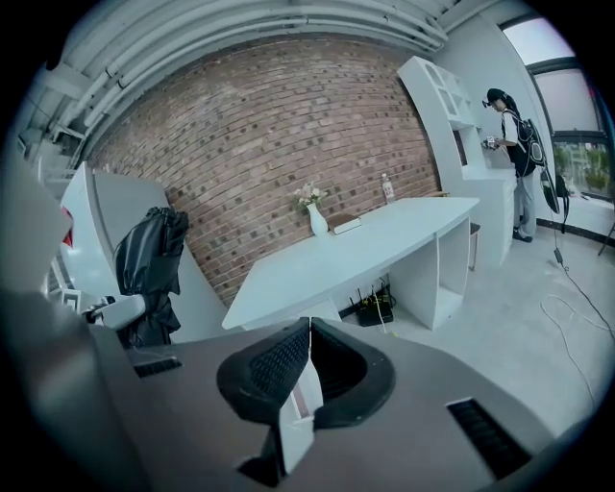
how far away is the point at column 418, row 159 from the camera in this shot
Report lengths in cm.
100.7 cm
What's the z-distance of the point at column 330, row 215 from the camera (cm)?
97.8 cm
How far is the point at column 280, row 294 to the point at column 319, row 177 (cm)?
77.0 cm
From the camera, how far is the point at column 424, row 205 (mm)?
690 mm
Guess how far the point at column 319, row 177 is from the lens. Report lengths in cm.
90.4 cm
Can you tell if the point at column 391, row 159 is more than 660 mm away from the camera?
yes
